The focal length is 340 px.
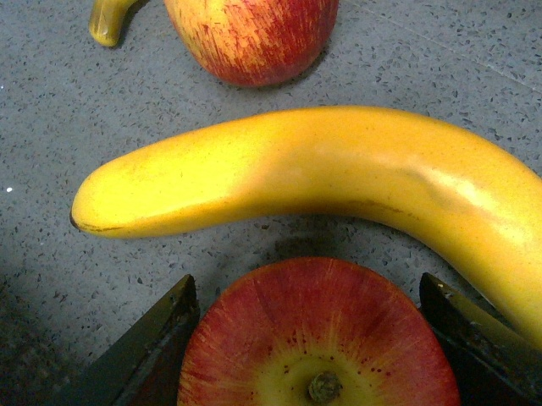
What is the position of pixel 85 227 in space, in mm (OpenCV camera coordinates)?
(-73, 7, 131)

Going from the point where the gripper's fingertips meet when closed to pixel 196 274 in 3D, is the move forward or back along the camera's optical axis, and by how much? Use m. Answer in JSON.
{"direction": "forward", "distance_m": 0.043}

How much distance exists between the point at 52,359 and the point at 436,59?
0.217m

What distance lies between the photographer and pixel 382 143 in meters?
0.107

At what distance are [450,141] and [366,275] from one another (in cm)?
5.7

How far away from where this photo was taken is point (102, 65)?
19.3 cm

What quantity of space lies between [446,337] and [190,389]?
2.37 inches

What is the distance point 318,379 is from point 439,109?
0.128 metres

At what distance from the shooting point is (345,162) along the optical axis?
0.357 ft

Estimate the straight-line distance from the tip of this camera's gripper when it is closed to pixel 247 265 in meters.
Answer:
0.044

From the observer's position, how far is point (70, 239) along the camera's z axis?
0.529 feet

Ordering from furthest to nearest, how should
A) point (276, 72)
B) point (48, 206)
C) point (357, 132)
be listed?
point (48, 206)
point (276, 72)
point (357, 132)

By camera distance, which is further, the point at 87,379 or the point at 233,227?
the point at 233,227

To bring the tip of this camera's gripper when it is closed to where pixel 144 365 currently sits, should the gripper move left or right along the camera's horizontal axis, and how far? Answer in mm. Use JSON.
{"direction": "left", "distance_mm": 33}

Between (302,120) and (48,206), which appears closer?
(302,120)

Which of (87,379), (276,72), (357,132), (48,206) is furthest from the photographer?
(48,206)

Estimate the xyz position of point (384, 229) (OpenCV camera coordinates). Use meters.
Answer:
(0.046, 0.009, 0.136)

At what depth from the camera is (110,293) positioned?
0.489ft

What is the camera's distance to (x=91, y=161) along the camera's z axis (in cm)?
17.3

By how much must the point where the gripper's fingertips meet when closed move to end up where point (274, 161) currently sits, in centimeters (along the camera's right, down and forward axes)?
(-0.7, -3.7, 1.2)

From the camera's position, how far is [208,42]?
0.411 feet

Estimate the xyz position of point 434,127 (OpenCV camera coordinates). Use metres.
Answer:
(0.053, -0.026, 0.108)

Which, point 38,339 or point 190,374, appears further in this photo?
point 38,339

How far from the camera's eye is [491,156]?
4.04 inches

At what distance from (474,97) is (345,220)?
7.9cm

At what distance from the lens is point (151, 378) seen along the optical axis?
67 mm

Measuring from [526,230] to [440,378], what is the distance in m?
0.056
